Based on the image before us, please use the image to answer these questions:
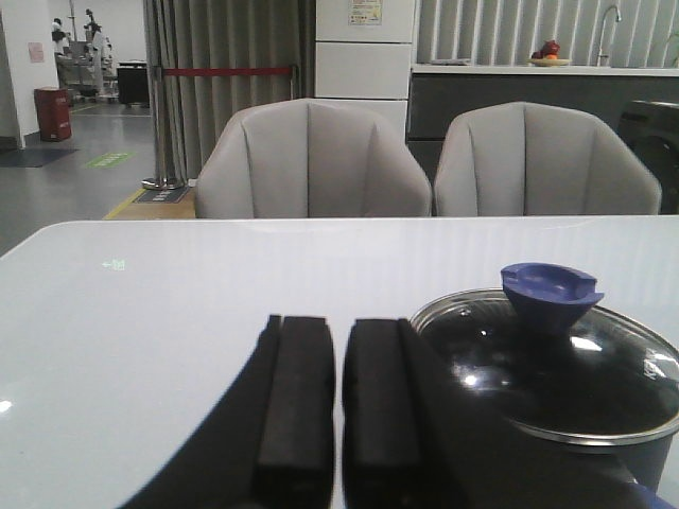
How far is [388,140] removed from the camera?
1.130m

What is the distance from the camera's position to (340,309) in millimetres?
575

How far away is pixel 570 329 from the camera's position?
0.317 m

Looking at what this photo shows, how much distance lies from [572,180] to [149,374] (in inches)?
40.51

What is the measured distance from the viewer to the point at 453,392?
3.41 inches

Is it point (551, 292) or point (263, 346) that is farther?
point (551, 292)

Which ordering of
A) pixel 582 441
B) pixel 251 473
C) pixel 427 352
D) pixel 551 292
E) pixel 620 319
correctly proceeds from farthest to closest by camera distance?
pixel 620 319
pixel 551 292
pixel 582 441
pixel 427 352
pixel 251 473

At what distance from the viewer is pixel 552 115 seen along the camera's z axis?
1205 millimetres

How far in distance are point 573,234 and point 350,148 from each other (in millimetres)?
506

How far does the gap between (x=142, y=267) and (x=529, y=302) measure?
1.697 ft

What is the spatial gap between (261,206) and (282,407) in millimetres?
1056

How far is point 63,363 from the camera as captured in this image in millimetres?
468

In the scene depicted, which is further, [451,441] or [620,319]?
[620,319]

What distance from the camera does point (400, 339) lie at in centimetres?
10.8

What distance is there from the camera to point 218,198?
103.3 cm

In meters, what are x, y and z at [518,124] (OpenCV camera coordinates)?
(0.411, -0.246, 1.209)

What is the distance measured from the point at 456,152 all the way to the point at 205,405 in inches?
34.27

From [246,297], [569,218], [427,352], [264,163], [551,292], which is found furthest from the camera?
[264,163]

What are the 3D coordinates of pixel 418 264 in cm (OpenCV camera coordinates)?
(10.5, 4.5, 70.2)

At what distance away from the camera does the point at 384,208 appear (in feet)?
3.661

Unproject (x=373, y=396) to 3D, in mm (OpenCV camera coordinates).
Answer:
(6, 29, 92)

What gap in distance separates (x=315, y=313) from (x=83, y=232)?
43.2 centimetres

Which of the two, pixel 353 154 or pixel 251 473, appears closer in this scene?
pixel 251 473
